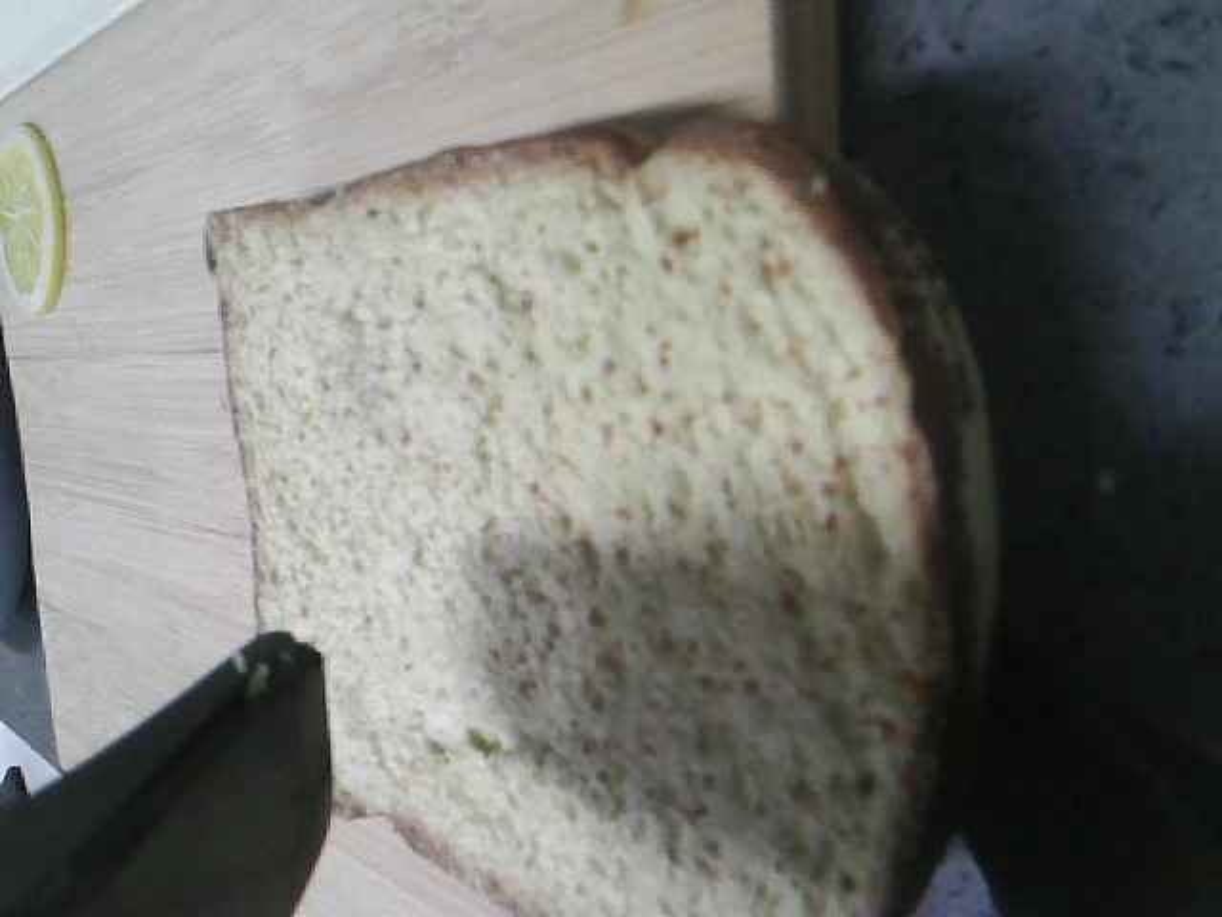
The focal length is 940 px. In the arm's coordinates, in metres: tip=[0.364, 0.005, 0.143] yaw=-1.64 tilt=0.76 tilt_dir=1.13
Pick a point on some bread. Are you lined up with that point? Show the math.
Bread: pixel (631, 564)
Going straight down, the gripper lands at: (642, 688)
Gap right in the image ~ -0.001 m
Gap up in the image ~ 0.016 m
Image right, in the arm's axes = (cos(yaw), sin(yaw)) = (cos(-1.64), sin(-1.64)) = (-0.069, -0.998)
Image up, in the arm's axes = (-sin(yaw), cos(yaw)) = (0.998, -0.069)
Move = gap right * image right + gap up * image up = -0.001 * (-0.069, -0.998) + 0.016 * (0.998, -0.069) = (0.016, 0.000) m
New position = tip + move = (0.364, 0.005) + (0.016, 0.000) = (0.380, 0.005) m
Length of the move = sqrt(0.016**2 + 0.000**2) = 0.016 m
Lined up (within 0.02 m)? 0.016 < 0.02, so yes
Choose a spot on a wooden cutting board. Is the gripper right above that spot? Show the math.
Wooden cutting board: pixel (201, 106)
Going straight down, the gripper lands at: (642, 688)
Gap right in the image ~ -0.143 m
Gap up in the image ~ 0.098 m
Image right, in the arm's axes = (cos(yaw), sin(yaw)) = (cos(-1.64), sin(-1.64)) = (-0.069, -0.998)
Image up, in the arm's axes = (-sin(yaw), cos(yaw)) = (0.998, -0.069)
Move = gap right * image right + gap up * image up = -0.143 * (-0.069, -0.998) + 0.098 * (0.998, -0.069) = (0.108, 0.136) m
New position = tip + move = (0.364, 0.005) + (0.108, 0.136) = (0.472, 0.141) m
Length of the move = sqrt(0.108**2 + 0.136**2) = 0.174 m
Lined up (within 0.02 m)? 0.174 >= 0.02, so no
